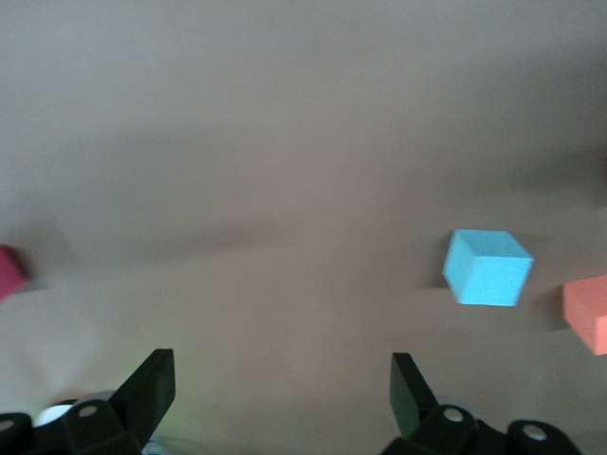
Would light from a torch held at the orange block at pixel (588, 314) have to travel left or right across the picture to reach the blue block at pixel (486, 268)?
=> left
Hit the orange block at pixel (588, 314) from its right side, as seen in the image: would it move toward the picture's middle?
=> yes
